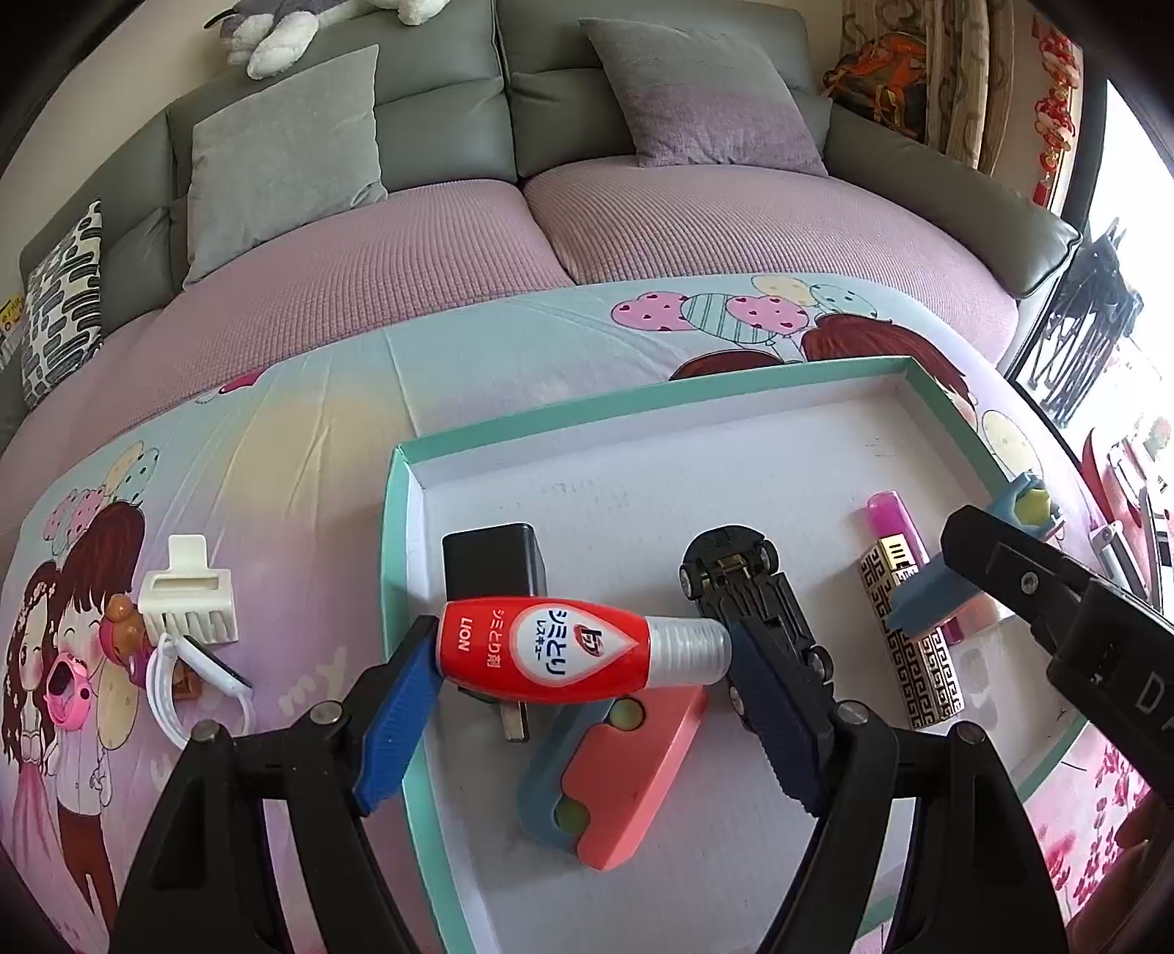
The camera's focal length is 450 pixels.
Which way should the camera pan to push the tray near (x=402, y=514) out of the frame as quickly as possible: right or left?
right
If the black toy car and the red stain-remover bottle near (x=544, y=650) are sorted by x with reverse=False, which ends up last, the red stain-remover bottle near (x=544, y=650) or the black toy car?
the black toy car
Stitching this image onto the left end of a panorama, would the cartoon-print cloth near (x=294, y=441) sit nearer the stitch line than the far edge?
no
